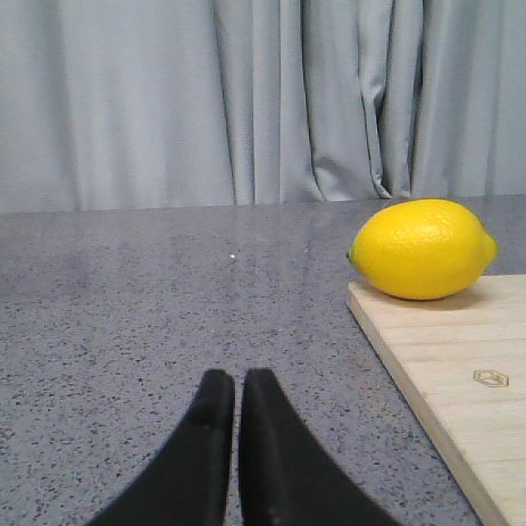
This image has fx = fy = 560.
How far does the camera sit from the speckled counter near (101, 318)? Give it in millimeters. 405 mm
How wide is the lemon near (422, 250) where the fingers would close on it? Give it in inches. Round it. 3 in
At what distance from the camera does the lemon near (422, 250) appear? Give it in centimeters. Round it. 34 cm
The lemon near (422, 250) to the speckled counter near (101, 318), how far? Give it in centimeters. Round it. 23 cm
